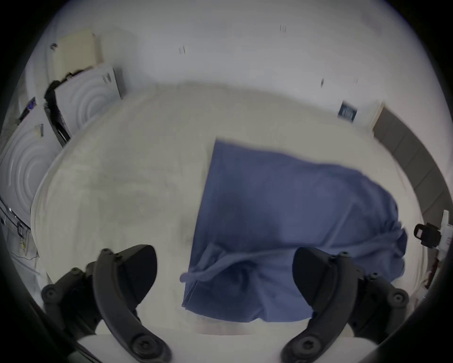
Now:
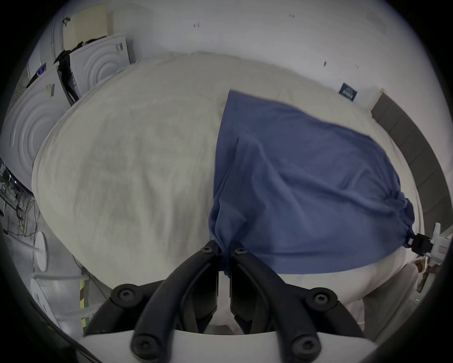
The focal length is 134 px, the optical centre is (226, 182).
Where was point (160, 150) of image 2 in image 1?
hidden
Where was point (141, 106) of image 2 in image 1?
[109, 199]
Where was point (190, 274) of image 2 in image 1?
on the gripper
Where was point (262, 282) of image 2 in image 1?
on the gripper
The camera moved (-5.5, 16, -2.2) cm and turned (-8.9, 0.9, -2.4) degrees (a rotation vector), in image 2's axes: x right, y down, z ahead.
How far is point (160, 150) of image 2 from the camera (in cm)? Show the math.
Same point in image 1: hidden, so can't triangulate
Depth ≈ 17.1 cm
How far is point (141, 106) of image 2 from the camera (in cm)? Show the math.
Same point in image 1: (109, 199)
Lens distortion: too large to triangulate
Depth ≈ 22.6 cm
